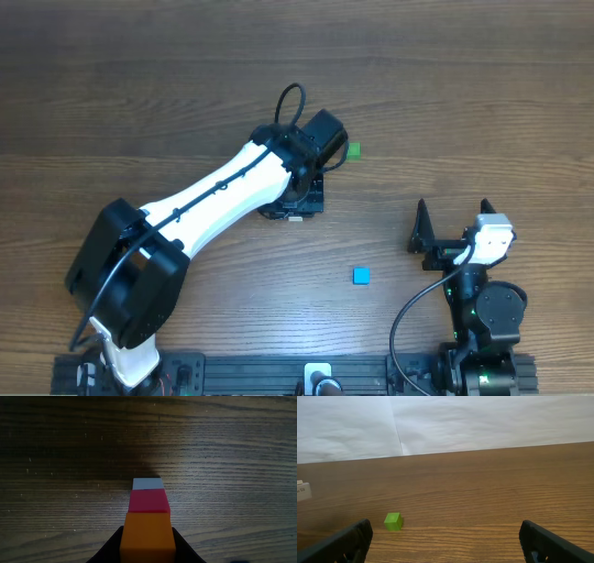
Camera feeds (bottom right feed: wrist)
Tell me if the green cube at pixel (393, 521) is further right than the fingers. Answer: no
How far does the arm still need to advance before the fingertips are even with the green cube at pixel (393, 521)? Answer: 134 mm forward.
